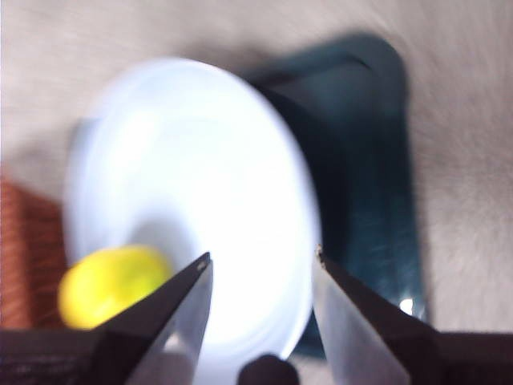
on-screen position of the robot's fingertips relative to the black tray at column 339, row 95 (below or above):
below
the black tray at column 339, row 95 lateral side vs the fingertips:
right
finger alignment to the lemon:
left 8.6 centimetres and down 4.9 centimetres
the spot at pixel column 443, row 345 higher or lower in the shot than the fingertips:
lower
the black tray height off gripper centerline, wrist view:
up 5.1 centimetres
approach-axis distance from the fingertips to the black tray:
8.3 centimetres
